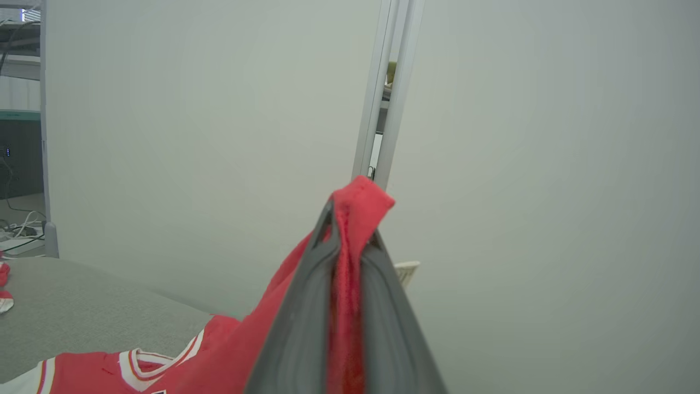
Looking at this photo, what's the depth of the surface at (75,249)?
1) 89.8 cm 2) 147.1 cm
1)

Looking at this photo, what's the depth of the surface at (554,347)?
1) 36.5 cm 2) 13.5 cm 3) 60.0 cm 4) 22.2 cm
3)

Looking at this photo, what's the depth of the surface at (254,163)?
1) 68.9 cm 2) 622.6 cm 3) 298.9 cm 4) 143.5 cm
1)

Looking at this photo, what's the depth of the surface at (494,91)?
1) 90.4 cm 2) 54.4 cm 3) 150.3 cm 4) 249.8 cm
2)

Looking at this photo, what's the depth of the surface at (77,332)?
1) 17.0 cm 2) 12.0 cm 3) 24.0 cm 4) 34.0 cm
4)

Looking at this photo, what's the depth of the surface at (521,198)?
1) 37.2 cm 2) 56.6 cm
2)

